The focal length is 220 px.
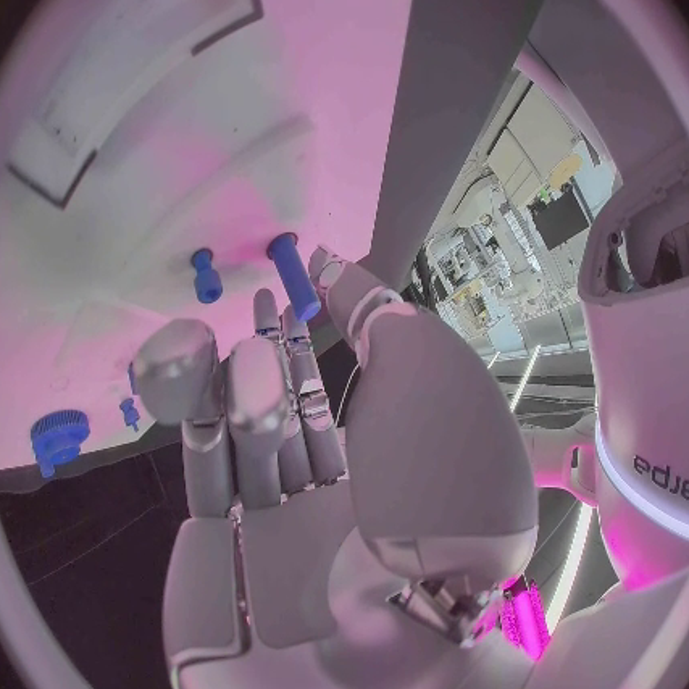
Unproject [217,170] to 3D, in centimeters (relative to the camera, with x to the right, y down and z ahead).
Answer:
(-5.2, -5.7, 7.0)

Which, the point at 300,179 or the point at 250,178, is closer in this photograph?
the point at 250,178

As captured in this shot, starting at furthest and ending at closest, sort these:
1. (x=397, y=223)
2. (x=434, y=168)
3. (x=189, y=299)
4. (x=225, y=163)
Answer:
1. (x=397, y=223)
2. (x=434, y=168)
3. (x=189, y=299)
4. (x=225, y=163)

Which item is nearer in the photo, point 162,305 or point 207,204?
point 207,204

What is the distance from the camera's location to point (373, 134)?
4.15 inches

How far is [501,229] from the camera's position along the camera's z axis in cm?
220.2

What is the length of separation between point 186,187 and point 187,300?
6.6 cm

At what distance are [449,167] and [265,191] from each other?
0.634 ft

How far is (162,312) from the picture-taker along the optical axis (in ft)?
0.346

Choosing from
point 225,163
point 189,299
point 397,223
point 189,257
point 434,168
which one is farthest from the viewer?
point 397,223

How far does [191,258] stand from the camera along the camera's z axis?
3.73 inches

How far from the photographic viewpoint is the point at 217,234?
96mm

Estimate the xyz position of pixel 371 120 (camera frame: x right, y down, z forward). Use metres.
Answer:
(0.014, -0.099, 0.096)

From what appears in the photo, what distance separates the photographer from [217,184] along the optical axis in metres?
0.075

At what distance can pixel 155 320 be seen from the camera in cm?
10.6

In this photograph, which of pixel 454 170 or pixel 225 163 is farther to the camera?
pixel 454 170

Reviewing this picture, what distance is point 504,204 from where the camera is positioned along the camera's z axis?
6.601ft

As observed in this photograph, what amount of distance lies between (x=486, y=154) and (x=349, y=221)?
89.31 inches

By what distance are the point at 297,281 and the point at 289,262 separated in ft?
0.038

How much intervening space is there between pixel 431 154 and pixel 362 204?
74 mm

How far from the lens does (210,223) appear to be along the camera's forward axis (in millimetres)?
88

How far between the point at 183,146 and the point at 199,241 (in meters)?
0.043

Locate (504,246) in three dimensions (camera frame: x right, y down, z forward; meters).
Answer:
(2.005, -1.018, 2.214)
